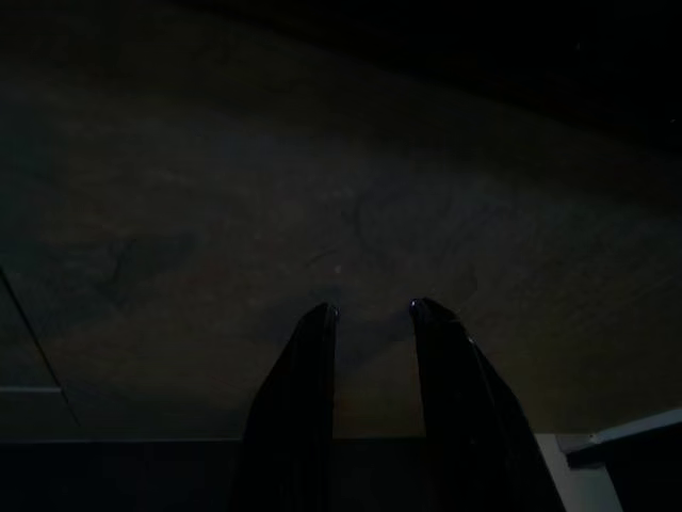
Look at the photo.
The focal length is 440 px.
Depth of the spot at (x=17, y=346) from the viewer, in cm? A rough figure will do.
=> Depth: 28 cm.
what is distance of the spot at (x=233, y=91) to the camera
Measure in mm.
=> The camera is 166 mm from the spot at (x=233, y=91).
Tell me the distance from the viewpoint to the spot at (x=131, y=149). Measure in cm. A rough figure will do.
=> The spot at (x=131, y=149) sits about 18 cm away.
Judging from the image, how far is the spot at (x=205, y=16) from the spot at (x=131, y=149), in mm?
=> Looks like 65 mm.
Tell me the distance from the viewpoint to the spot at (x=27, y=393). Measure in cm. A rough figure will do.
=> Maybe 33 cm.
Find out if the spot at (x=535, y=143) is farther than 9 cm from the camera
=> yes
